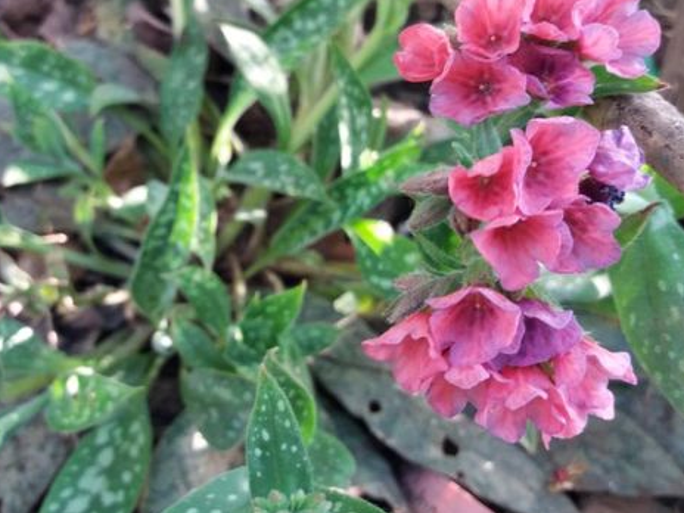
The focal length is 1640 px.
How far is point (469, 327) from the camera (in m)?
0.31
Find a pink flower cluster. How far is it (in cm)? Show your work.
Position in the image: (531, 43)
Endpoints: (401, 75), (649, 14)
Size in pixels = √((649 − 401)² + (75 − 14)²) = 255 px
Actual size ≈ 4.9 cm
Depth = focal length × actual size ÷ size in pixels = 1640 × 4.9 ÷ 255 = 31.5 cm
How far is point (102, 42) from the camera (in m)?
0.54
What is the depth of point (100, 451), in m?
0.43
